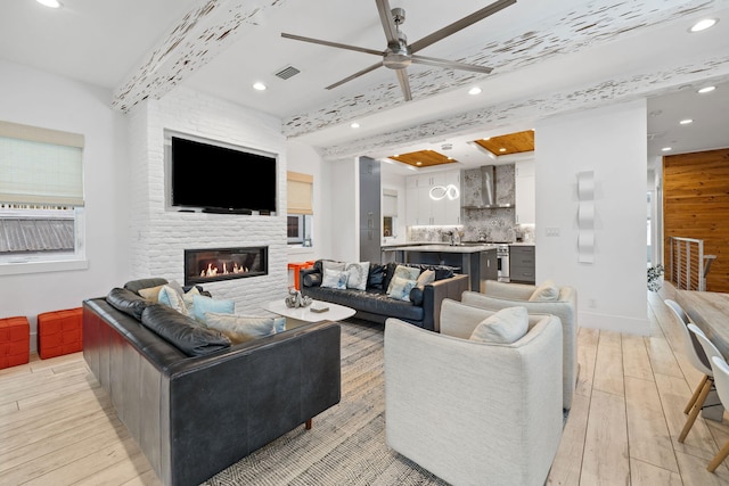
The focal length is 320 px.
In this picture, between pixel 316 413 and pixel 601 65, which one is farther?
pixel 601 65

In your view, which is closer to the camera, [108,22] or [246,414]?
[246,414]

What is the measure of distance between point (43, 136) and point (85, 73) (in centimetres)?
83

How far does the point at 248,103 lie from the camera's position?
4.60 metres

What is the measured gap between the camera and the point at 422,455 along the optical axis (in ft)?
5.45

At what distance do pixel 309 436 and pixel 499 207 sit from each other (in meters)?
7.41

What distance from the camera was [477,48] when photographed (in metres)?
3.02

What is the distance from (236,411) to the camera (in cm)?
163

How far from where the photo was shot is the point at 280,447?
193 centimetres

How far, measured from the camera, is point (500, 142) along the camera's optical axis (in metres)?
6.38

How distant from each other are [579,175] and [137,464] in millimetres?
5103

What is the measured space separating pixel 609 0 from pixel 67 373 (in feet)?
17.8

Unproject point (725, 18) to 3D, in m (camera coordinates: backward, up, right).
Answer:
(-2.63, 1.82, 2.93)

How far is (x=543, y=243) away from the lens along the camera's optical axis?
4.43m

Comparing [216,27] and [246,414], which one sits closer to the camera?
[246,414]

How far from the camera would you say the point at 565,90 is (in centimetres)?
395

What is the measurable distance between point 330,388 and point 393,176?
7.48 m

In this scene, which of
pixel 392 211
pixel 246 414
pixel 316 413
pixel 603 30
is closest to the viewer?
pixel 246 414

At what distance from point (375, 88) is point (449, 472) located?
3856 millimetres

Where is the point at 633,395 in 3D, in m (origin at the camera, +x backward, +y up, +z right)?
(-2.50, -1.18, 2.08)

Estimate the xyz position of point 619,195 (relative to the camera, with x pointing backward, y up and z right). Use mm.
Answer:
(-3918, 578, 3077)

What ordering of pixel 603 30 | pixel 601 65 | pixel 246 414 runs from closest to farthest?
1. pixel 246 414
2. pixel 603 30
3. pixel 601 65

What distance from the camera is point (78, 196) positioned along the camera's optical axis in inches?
151
